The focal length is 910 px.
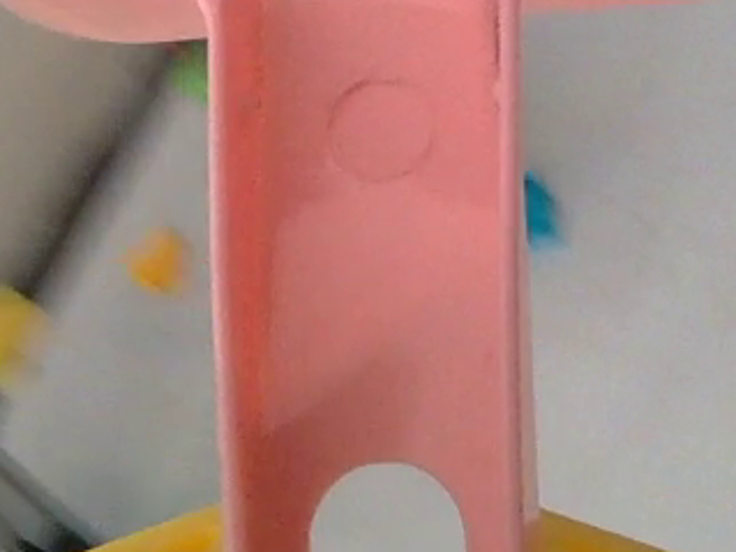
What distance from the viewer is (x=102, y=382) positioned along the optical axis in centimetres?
66.4

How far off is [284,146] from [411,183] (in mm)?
11

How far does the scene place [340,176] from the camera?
76 mm

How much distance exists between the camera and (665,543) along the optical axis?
385 mm

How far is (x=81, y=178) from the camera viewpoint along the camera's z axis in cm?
75.2

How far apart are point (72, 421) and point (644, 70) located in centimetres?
47.1

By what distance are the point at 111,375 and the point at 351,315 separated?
61.3 centimetres

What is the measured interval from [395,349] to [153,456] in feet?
1.845

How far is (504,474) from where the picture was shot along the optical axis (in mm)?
73

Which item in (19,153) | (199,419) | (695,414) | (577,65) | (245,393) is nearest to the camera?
(245,393)

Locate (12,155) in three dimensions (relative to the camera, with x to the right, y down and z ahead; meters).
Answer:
(-0.298, -0.101, 0.759)

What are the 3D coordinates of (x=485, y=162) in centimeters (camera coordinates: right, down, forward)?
(1.0, -0.9, 7.4)

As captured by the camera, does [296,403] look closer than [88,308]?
Yes

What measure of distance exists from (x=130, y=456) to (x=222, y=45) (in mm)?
590

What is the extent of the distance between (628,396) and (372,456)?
355 mm

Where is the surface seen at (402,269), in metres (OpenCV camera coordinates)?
(0.003, -0.001, 0.076)

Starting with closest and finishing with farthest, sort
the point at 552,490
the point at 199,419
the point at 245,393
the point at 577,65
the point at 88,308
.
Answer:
the point at 245,393, the point at 552,490, the point at 577,65, the point at 199,419, the point at 88,308

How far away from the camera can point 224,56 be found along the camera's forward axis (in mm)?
69

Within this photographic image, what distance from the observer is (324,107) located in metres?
0.076

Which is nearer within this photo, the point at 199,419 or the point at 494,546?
the point at 494,546

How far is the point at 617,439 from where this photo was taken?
16.08 inches

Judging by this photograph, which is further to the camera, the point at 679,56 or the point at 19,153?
the point at 19,153

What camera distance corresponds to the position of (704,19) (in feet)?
1.409
